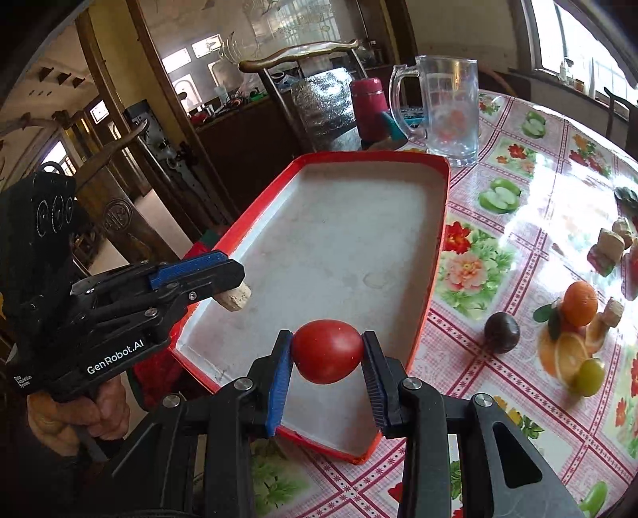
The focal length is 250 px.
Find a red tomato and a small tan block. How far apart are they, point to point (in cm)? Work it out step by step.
Red tomato: at (326, 349), depth ≈ 10.1 cm
Small tan block: at (233, 299), depth ≈ 16.0 cm
Difference in the image plane ≈ 6.5 cm
Depth difference = 16.0 - 10.1 = 5.9 cm
Total distance = √(difference in the image plane² + depth difference²) = √(6.5² + 5.9²) = 8.8 cm
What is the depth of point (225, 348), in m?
0.190
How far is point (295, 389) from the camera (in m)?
0.154
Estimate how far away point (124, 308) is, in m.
0.092
